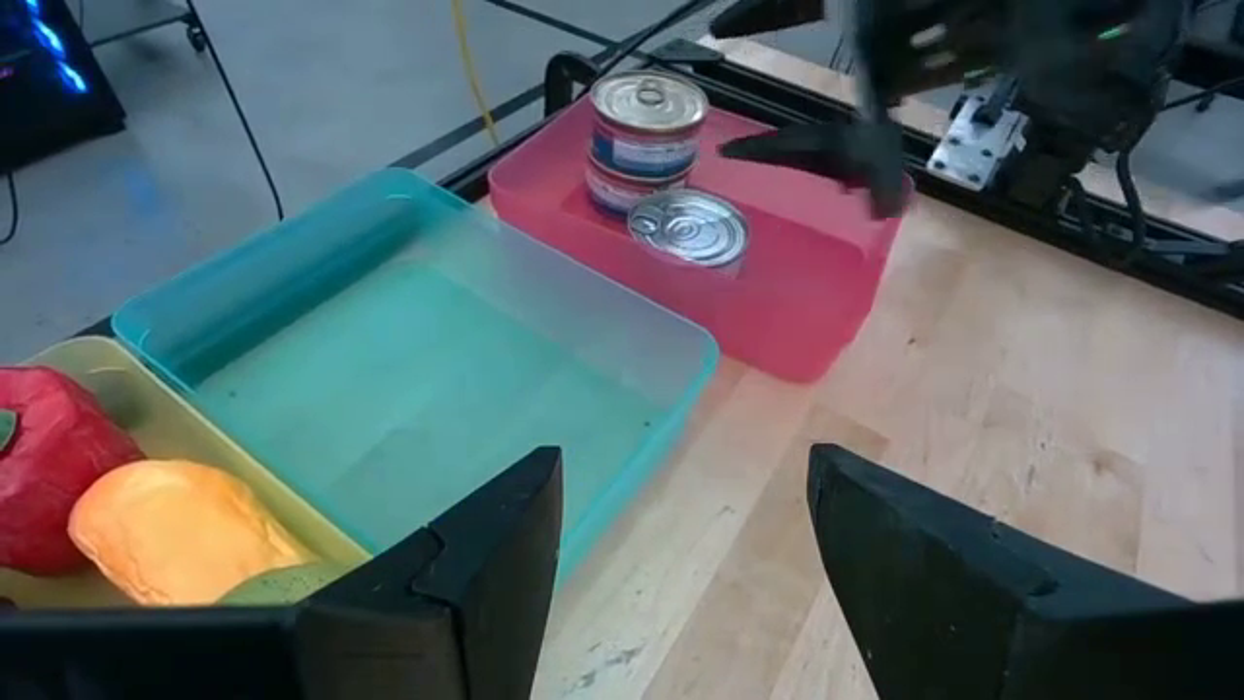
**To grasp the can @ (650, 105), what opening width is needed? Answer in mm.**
76 mm.

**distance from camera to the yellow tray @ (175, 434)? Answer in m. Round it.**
0.29 m.

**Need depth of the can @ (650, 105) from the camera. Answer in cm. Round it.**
45 cm.

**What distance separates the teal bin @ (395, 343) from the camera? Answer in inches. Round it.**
15 in.

